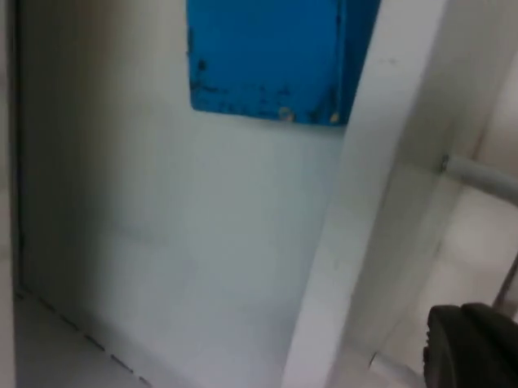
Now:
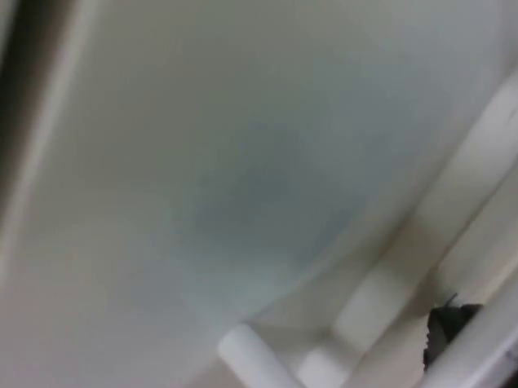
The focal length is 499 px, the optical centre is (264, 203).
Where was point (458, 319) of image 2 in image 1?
on the gripper
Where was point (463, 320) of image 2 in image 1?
on the gripper
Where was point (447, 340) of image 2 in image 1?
on the gripper
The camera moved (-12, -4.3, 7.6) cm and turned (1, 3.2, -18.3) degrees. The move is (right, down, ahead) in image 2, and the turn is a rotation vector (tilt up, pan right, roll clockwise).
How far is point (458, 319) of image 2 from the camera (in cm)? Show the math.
Match in image 1: it moves with the camera, so can't triangulate
Estimated depth ≈ 10.8 cm
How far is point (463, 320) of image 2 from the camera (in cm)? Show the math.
Match in image 1: it moves with the camera, so can't triangulate
Estimated depth ≈ 10.8 cm
